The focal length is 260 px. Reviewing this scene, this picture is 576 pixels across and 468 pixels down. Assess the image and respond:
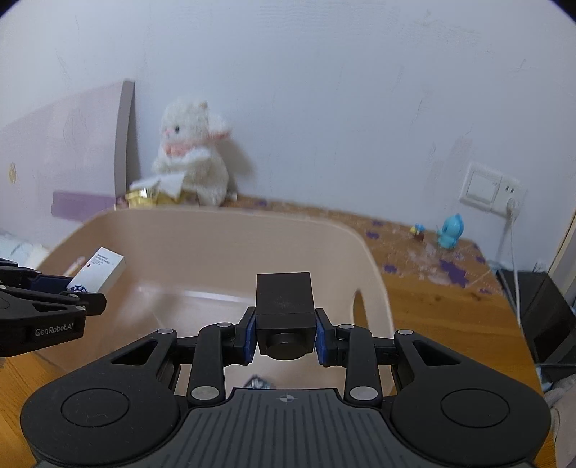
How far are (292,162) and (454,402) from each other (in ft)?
1.745

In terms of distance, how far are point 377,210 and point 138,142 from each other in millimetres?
598

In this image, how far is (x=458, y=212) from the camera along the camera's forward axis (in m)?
0.492

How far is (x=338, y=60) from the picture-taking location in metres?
0.398

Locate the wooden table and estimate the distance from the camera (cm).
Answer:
(450, 310), 33.2 cm

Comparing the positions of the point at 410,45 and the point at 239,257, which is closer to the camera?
the point at 239,257

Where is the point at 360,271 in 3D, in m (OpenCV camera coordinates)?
(0.066, 0.015, 0.229)

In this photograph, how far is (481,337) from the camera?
287mm

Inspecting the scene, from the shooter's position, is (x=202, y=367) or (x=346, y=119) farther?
(x=346, y=119)

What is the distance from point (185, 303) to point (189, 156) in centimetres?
27.3

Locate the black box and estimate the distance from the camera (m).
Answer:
(284,306), 0.128 m

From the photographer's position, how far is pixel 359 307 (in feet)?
0.746

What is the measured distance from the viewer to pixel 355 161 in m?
0.500

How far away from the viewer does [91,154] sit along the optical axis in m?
0.529

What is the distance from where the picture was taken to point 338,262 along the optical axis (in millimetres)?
269

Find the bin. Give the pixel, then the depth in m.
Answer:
(223, 230), 0.275 m

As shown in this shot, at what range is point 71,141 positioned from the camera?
531 mm

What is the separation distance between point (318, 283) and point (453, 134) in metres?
0.411

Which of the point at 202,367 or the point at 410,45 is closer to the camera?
the point at 202,367

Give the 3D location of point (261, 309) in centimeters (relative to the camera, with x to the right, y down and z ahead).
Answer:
(-1.1, 2.6, 12.7)
